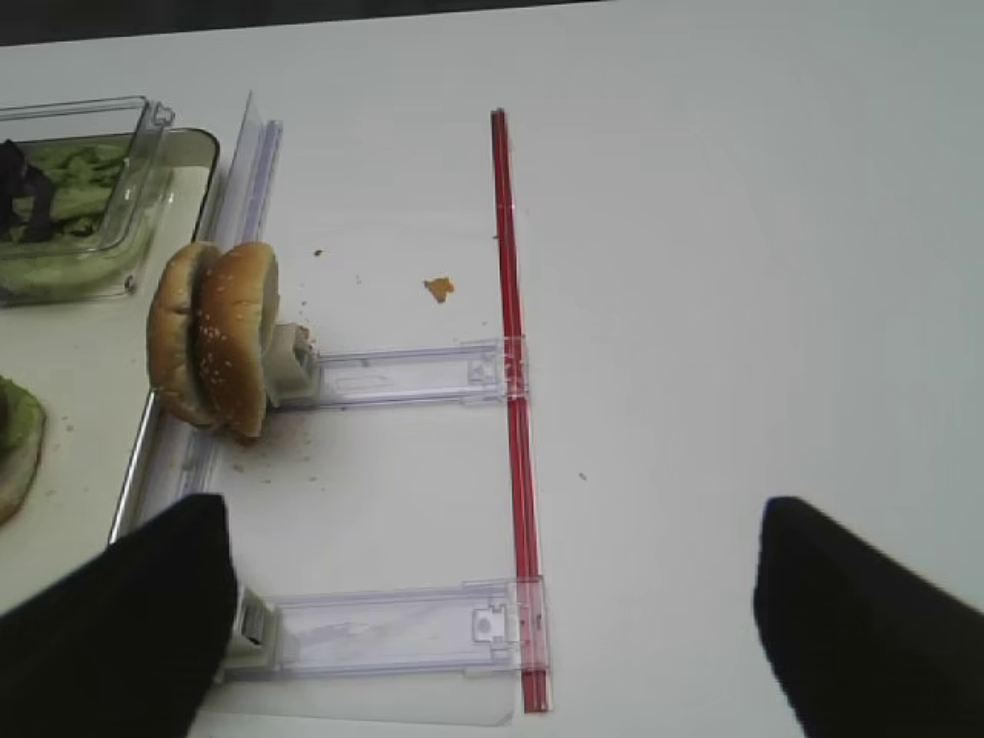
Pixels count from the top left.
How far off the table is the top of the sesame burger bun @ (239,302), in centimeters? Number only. 9.6
